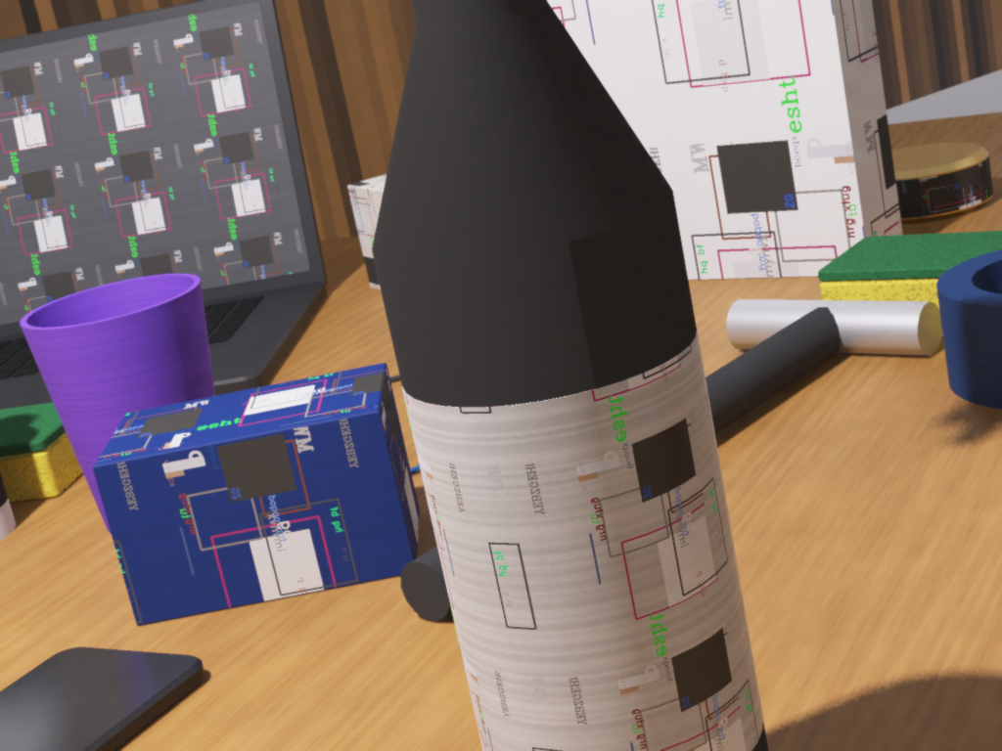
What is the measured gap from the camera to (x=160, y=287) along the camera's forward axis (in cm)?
85.7

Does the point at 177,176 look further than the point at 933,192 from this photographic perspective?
Yes

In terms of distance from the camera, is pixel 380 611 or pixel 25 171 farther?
pixel 25 171

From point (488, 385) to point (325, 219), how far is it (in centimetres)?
410.7

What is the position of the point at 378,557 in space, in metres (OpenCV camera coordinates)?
(-0.051, 0.075, 0.712)

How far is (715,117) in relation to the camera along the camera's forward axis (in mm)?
1034

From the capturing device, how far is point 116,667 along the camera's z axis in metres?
0.662

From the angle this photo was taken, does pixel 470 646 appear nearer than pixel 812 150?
Yes

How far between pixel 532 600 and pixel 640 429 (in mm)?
50

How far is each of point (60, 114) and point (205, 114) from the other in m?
0.108

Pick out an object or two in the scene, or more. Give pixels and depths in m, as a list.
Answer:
- box [259, 495]: 0.703 m

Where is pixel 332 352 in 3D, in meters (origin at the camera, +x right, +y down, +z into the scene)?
(-0.106, -0.014, 1.087)

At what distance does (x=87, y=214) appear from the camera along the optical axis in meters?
1.253

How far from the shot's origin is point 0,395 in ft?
3.608

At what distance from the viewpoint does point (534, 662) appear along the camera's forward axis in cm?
42.7

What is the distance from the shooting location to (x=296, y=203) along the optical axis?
1.234 meters

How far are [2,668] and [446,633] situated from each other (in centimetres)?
19.1

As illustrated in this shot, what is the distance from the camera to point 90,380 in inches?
31.18
